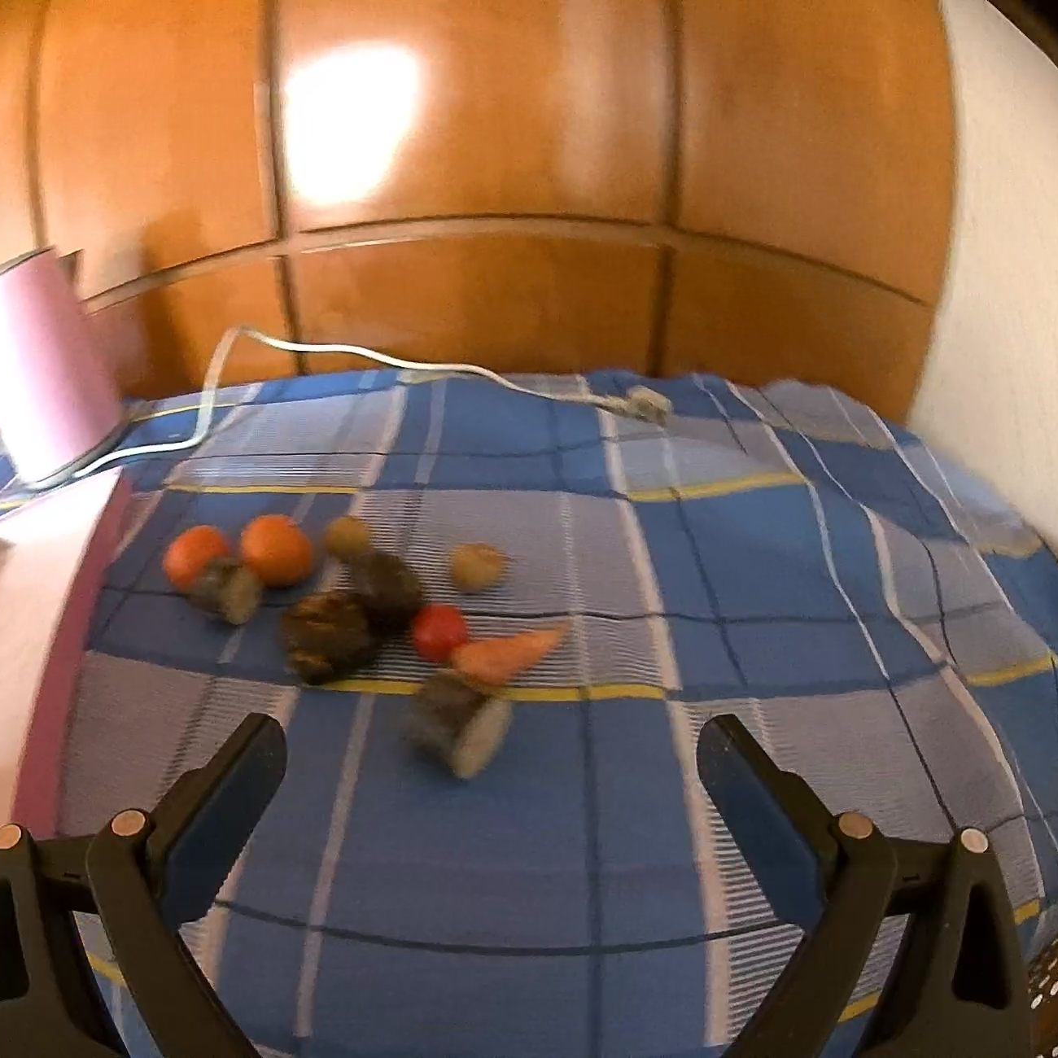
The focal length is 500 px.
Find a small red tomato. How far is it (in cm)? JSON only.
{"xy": [440, 630], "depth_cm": 21.4}
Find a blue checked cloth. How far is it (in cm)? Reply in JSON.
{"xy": [775, 560], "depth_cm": 27.4}
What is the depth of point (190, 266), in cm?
41.4
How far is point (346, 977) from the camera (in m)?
0.116
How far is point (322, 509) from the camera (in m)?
0.314
